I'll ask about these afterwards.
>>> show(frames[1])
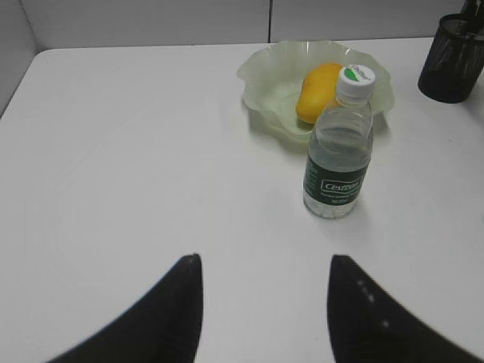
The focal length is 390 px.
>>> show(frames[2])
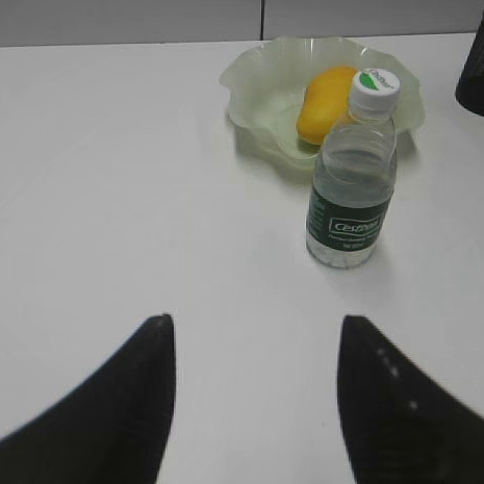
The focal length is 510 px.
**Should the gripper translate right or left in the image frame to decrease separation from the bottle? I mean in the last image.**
Right.

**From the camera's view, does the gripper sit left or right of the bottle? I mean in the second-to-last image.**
Left.

